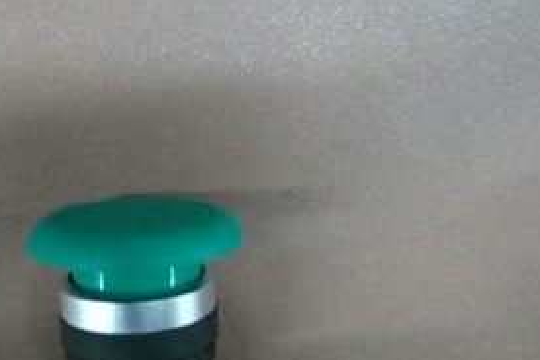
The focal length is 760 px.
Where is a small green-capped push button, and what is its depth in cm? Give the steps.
Location: (126, 247)
Edge pixels: (30, 248), (233, 248)
Size in pixels = 233 - 30 = 203 px
True size: about 3.6 cm
Distance from the camera = focal length * true size / size in pixels = 760 * 3.6 / 203 = 13.5 cm
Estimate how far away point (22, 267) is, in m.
0.155
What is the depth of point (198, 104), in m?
0.151
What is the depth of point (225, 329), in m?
0.157
